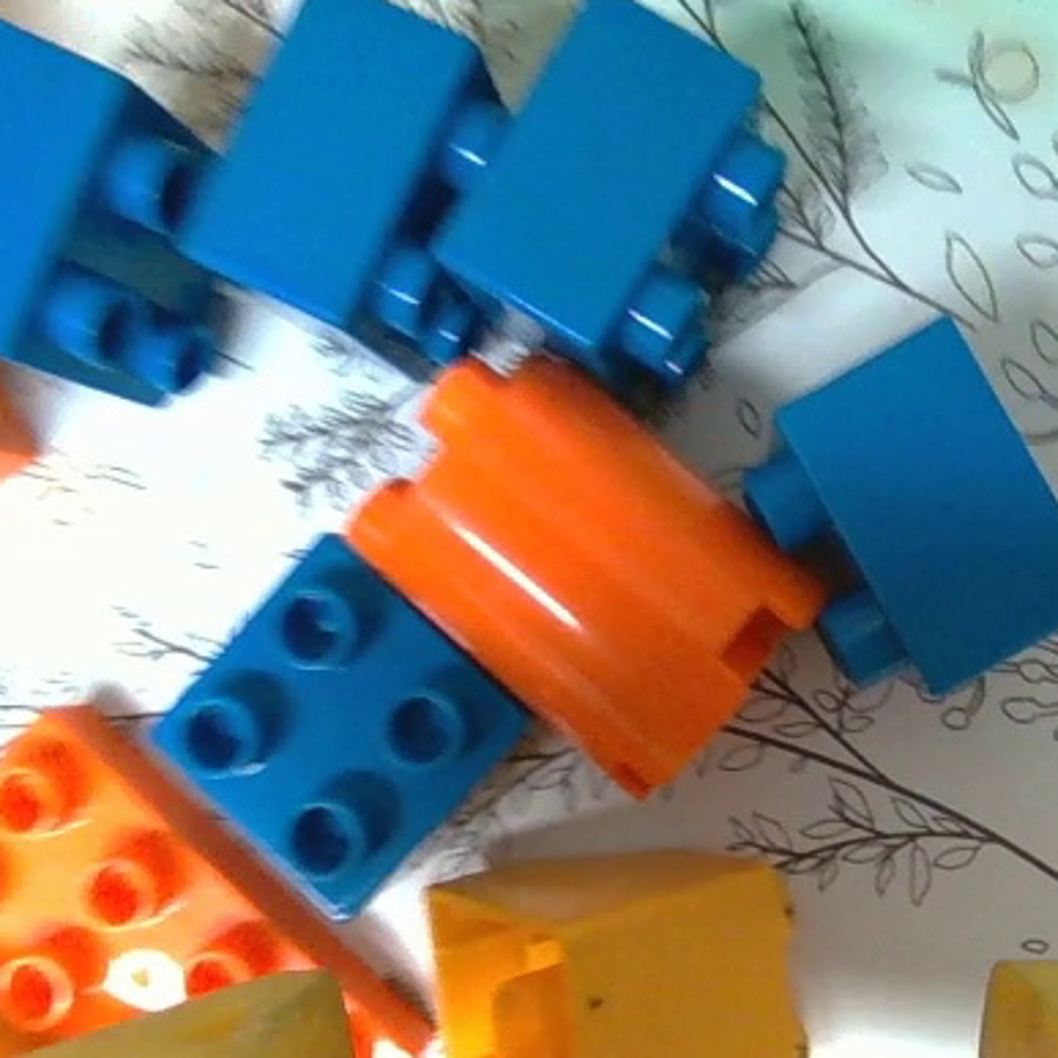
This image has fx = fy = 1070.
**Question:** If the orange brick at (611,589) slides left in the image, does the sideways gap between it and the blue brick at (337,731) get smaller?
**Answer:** yes

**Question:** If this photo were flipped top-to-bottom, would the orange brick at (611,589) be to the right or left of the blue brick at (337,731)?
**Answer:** right

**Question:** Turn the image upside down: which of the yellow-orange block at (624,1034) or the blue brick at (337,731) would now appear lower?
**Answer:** the blue brick

